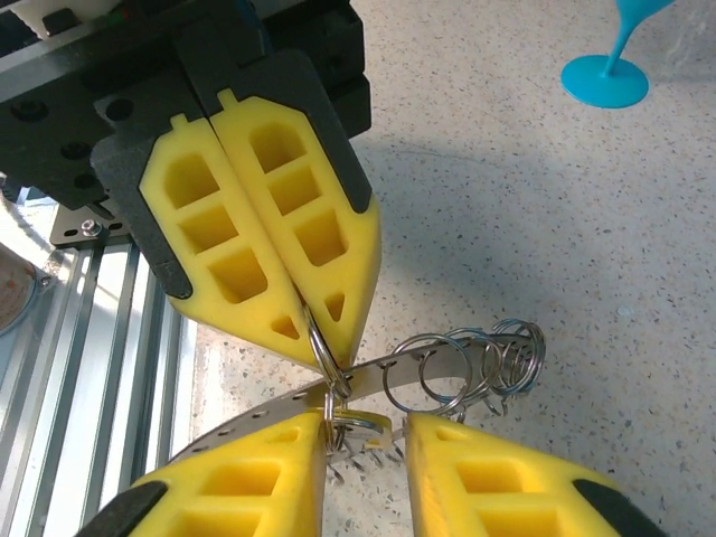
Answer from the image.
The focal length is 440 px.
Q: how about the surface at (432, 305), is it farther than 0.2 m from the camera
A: yes
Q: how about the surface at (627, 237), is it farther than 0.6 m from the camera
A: no
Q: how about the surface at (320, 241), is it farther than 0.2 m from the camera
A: no
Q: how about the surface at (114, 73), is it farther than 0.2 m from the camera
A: no
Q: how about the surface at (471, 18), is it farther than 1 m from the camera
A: no
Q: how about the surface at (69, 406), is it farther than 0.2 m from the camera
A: yes
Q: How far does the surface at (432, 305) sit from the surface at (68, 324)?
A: 0.252 m
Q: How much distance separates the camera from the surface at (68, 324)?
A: 0.303 m
